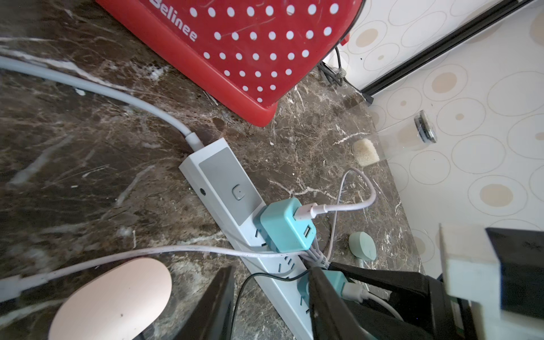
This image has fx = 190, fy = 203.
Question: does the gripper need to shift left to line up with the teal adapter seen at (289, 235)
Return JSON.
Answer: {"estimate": false}

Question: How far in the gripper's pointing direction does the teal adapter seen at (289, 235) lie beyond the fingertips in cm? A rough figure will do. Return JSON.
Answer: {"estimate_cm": 6}

